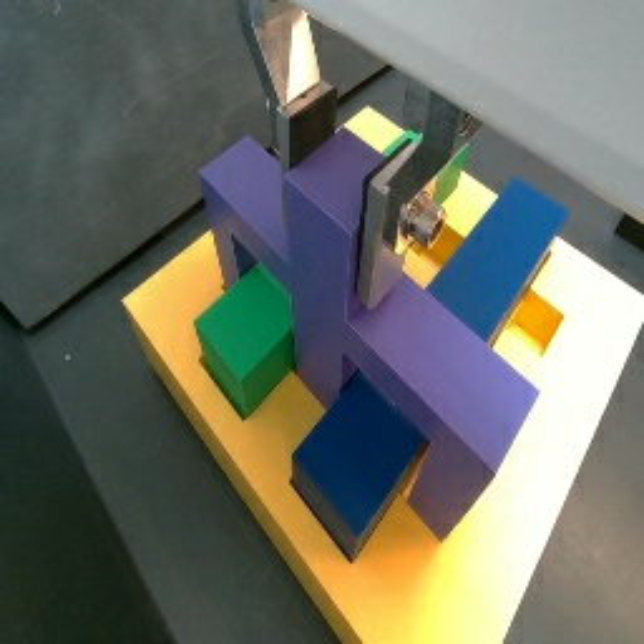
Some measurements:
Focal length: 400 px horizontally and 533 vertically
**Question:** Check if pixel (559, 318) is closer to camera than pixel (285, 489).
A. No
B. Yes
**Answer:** A

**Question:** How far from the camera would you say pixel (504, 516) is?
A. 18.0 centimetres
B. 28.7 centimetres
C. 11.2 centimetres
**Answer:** A

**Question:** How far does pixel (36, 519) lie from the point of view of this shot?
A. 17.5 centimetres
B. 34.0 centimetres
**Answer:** A

